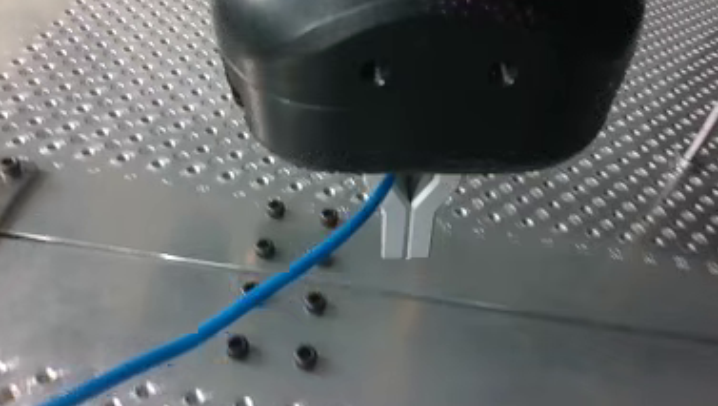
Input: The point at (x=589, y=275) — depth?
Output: 31.9 centimetres, roughly.
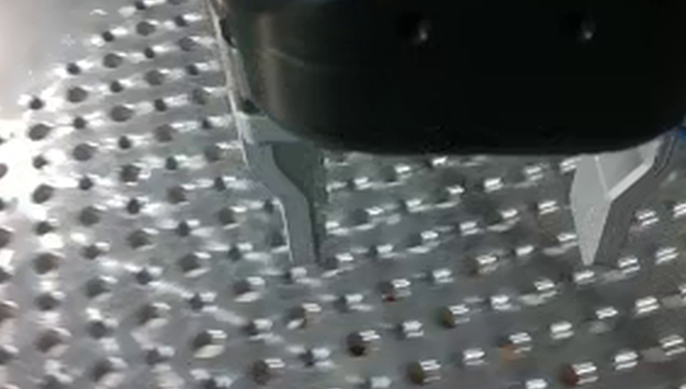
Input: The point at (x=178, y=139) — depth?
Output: 26.8 centimetres, roughly.
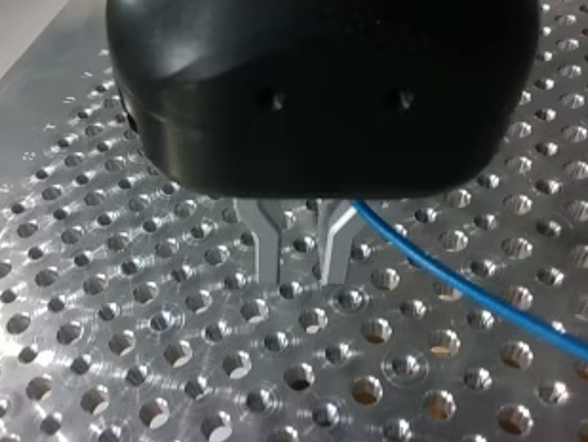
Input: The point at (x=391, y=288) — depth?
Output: 19.7 centimetres, roughly.
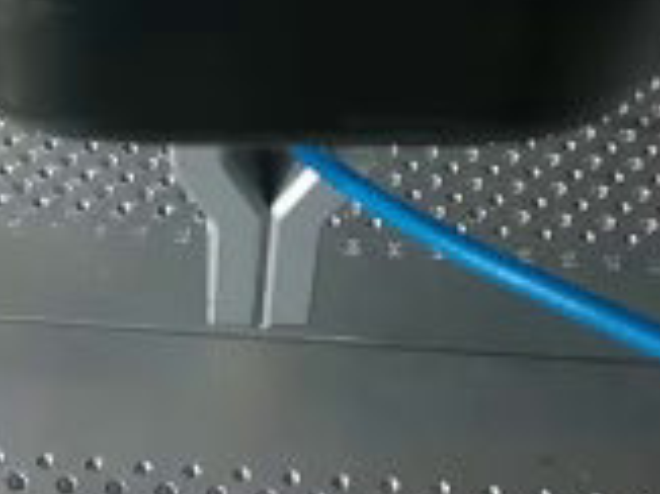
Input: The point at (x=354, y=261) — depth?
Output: 57.5 centimetres, roughly.
